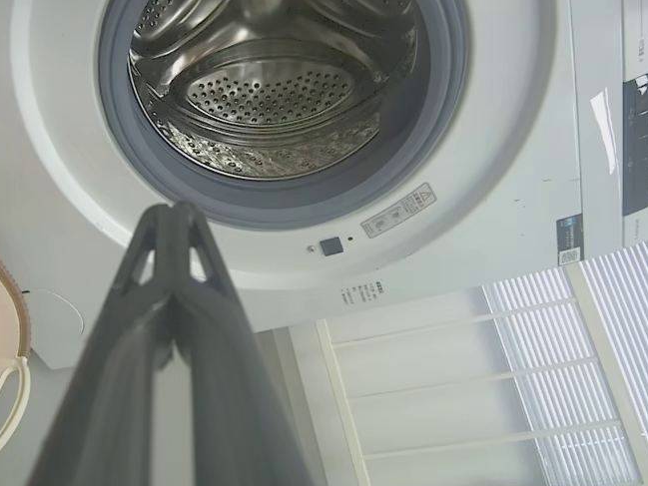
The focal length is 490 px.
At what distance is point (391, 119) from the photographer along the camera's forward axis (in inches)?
20.75

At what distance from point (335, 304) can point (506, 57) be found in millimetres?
324

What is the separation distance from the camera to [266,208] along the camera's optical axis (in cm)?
56.5

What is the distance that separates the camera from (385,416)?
182.2cm

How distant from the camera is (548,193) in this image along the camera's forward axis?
548 mm

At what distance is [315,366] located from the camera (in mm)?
1913

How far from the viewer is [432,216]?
0.57m

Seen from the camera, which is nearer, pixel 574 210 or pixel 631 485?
pixel 574 210

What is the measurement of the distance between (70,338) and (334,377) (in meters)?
1.34

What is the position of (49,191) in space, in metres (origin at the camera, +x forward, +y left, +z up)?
(0.482, 0.298, 0.053)

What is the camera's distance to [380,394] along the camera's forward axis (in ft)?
6.02

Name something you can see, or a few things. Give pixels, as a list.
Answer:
- drum (273, 60)

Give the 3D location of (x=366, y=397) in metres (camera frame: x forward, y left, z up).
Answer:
(1.844, -0.132, -0.531)

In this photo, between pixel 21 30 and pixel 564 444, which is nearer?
pixel 21 30

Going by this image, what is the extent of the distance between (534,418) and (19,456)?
4.953 feet

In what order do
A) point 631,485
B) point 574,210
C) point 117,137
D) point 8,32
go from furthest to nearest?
point 631,485 > point 574,210 > point 117,137 > point 8,32

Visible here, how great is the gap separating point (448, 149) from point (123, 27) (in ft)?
1.11

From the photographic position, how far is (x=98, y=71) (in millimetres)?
426
